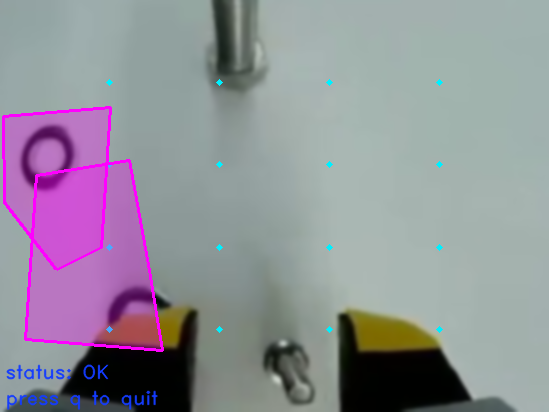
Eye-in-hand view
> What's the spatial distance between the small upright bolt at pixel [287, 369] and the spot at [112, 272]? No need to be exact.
9 centimetres
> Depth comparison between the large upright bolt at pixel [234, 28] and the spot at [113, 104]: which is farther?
the spot at [113, 104]
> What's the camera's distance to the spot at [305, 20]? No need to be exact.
21 centimetres
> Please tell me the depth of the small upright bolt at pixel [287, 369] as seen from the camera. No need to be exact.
14 centimetres
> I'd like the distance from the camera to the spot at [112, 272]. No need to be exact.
18 centimetres
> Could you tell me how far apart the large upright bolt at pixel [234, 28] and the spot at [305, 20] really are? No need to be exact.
7 centimetres
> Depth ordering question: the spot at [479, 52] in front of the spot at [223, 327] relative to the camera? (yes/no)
no
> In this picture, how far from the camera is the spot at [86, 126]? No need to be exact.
19 centimetres
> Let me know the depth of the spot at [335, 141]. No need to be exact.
20 centimetres
